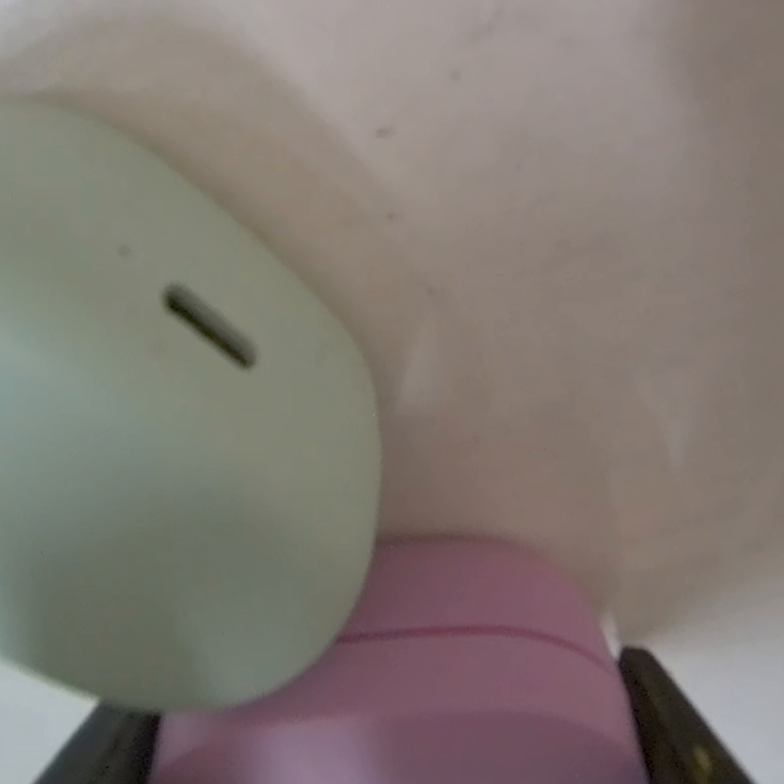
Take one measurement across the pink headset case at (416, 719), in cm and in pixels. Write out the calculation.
Real size ≈ 5.2 cm
Endpoints: (159, 729), (631, 712)
Size in pixels = √((631 − 159)² + (729 − 712)²) = 472 px
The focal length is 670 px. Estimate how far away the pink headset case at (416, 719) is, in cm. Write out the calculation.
Depth = focal length × real size / size in pixels = 670 × 5.2 / 472 = 7.4 cm
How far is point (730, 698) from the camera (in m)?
0.11
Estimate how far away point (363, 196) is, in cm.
6.9
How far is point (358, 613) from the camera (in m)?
0.08
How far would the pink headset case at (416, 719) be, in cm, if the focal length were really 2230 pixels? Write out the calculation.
Depth = focal length × real size / size in pixels = 2230 × 5.2 / 472 = 24.6 cm
